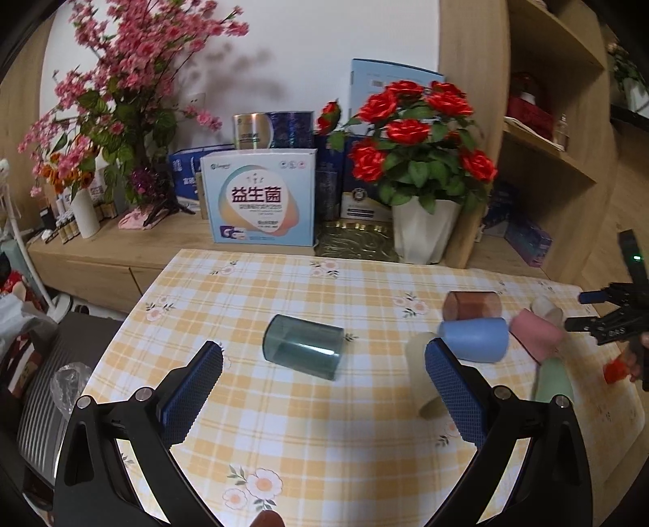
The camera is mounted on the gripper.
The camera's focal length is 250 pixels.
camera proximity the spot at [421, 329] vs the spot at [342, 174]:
The spot at [421, 329]
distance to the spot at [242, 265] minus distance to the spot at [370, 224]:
-24 centimeters
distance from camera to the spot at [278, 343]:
29 centimeters
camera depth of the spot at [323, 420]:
26 centimeters
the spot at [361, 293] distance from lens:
46 centimeters
